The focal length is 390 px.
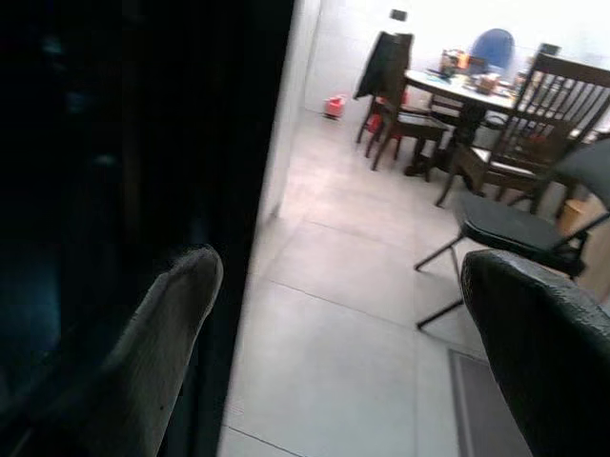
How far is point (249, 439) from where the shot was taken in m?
0.826

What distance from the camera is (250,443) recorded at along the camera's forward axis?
0.821 meters

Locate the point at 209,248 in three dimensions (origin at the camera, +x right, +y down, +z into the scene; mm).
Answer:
(-25, 7, 99)

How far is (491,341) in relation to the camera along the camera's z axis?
0.284 feet

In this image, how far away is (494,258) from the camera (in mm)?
89

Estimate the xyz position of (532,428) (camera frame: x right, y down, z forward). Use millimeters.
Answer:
(43, 39, 72)

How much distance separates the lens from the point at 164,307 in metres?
0.070

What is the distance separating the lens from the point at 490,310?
8.7 cm

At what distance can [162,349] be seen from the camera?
7.1 cm

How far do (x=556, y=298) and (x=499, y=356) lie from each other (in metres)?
0.021

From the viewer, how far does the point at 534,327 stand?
0.071 meters

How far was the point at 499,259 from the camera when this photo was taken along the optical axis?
8.7 cm

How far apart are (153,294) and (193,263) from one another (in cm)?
1.7

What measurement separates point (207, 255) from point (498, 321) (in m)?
0.069

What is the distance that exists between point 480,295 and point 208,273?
2.62 inches

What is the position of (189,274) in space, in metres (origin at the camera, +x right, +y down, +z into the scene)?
(-0.025, 0.011, 0.081)
